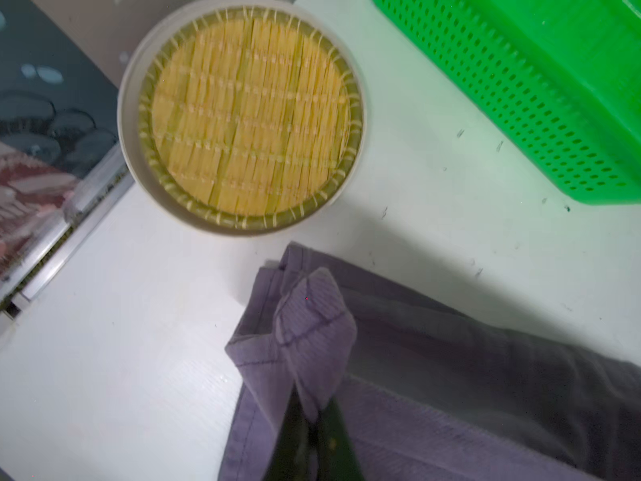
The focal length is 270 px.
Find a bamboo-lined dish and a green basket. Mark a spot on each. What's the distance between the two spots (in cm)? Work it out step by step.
Bamboo-lined dish: at (250, 122), depth ≈ 23.3 cm
Green basket: at (576, 72), depth ≈ 16.0 cm
Difference in the image plane ≈ 21.0 cm
Depth difference = 23.3 − 16.0 = 7.3 cm
Distance = √(difference in the image plane² + depth difference²) = √(21.0² + 7.3²) = 22.2 cm
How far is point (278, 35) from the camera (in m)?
0.235
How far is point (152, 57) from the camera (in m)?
0.219
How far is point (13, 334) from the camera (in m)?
0.213
